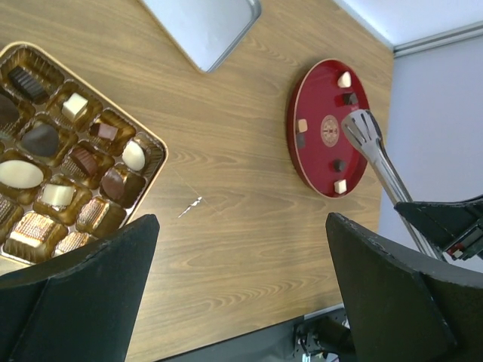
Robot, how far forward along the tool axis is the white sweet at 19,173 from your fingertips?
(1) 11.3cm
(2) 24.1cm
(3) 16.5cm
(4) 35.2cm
(1)
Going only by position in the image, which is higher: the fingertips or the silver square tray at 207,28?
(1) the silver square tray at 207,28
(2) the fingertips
(1)
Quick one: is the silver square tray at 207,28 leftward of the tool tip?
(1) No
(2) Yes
(2)
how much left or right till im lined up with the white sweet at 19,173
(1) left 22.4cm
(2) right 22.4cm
(1)
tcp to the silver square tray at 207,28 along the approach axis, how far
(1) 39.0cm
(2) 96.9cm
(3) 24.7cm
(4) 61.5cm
(1)
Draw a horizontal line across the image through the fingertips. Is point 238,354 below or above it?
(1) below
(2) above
(1)
